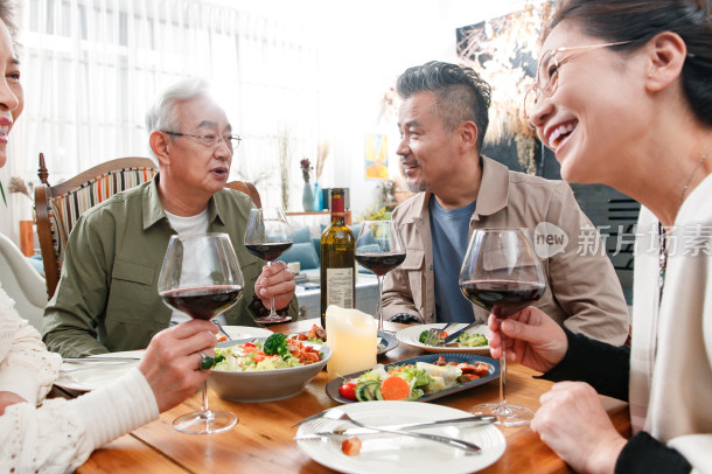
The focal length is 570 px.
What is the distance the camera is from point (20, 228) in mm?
5006

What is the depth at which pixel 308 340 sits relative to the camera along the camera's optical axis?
127cm

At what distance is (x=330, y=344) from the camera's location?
1.15 metres

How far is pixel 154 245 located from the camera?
2003 mm

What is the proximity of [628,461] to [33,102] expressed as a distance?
566 cm

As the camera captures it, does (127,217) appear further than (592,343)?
Yes

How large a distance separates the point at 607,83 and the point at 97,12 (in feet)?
18.5

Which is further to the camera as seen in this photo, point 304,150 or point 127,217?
point 304,150

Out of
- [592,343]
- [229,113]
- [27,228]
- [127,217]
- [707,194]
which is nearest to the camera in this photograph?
[707,194]

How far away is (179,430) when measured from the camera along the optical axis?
0.89 metres

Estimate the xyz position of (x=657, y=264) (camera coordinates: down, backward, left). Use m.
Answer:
(0.05, -1.08, -0.55)

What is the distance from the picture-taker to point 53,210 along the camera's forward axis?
2.12 meters

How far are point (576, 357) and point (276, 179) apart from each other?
19.5 feet

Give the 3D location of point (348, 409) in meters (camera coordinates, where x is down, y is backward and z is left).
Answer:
(0.27, -0.89, 0.01)

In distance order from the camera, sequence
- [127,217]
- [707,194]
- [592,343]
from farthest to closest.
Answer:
[127,217] > [592,343] > [707,194]

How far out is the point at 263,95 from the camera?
678 centimetres

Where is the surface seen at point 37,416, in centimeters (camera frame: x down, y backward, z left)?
(25, -79, 45)

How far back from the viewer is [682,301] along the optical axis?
0.81 m

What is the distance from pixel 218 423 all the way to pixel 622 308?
1.50m

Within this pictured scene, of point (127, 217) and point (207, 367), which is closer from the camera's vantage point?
point (207, 367)

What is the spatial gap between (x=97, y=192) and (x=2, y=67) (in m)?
1.33

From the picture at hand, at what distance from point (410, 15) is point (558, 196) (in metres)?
6.21

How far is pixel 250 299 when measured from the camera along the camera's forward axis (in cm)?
207
